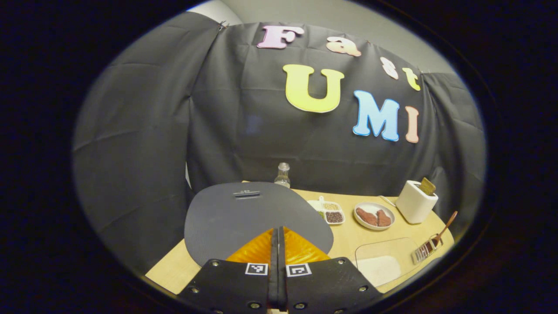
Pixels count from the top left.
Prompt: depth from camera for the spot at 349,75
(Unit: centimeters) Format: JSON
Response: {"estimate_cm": 59.9}

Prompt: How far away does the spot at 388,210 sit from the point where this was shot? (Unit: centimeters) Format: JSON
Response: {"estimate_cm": 44.1}

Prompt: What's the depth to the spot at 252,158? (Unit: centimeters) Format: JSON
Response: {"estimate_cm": 74.0}

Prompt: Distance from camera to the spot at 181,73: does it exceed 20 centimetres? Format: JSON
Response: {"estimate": true}

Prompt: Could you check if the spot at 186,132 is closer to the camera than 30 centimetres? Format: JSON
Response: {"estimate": false}

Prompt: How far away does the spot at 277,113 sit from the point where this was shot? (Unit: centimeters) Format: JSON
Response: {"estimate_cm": 67.2}

